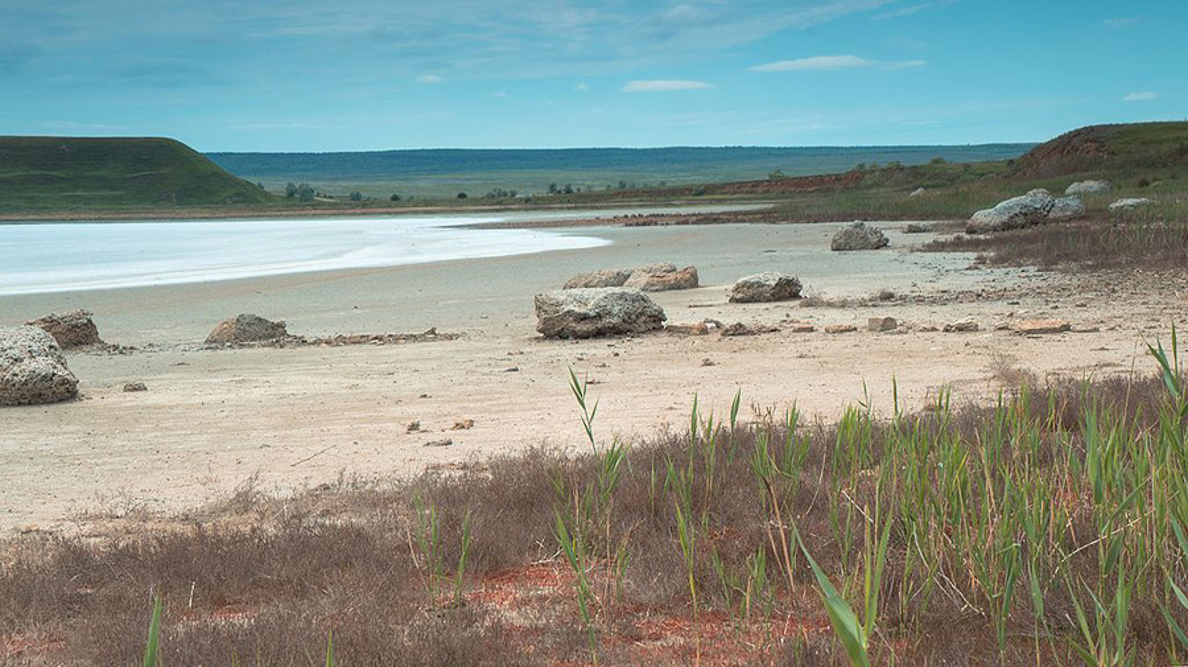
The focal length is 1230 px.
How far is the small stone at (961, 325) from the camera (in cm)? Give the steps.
Edges: (942, 328), (979, 326)
Actual size ~ 35.5 cm
Size in pixels = sqrt((979 - 942)**2 + (328 - 326)**2) = 37 px
Depth = focal length * actual size / size in pixels = 1230 * 35.5 / 37 = 1180.1 cm
